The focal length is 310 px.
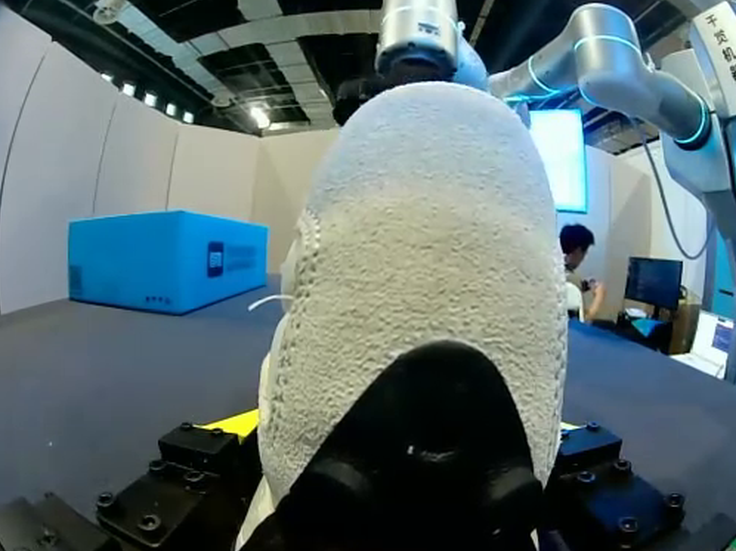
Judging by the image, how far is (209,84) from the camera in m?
4.120

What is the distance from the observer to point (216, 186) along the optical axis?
2406 mm

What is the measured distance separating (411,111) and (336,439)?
7.1 cm

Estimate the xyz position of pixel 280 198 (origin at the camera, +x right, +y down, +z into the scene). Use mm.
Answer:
(-777, -677, 2622)

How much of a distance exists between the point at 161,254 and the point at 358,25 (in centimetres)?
453.7

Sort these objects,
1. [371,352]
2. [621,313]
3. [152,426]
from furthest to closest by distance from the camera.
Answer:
[621,313]
[152,426]
[371,352]

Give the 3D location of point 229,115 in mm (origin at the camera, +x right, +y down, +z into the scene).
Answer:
(-2604, -2974, 4869)

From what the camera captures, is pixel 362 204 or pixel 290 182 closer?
pixel 362 204

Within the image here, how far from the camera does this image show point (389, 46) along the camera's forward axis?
271 mm

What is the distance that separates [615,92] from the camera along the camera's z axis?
0.976 feet

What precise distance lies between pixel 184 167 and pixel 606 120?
5072mm

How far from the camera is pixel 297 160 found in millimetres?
2583

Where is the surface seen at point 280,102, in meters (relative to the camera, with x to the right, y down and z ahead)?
(-1.609, -3.084, 4.819)

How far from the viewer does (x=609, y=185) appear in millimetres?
1950

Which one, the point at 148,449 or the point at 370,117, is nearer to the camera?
the point at 370,117

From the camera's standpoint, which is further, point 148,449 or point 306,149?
point 306,149

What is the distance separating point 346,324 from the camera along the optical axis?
0.058 meters

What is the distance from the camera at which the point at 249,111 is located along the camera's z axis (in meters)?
4.880

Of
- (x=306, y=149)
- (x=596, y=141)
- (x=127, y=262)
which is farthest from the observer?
(x=596, y=141)

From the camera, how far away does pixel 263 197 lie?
2638 mm

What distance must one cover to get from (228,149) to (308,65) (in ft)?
8.878

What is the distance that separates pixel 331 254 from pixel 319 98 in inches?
220.06

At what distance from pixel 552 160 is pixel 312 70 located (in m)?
4.143
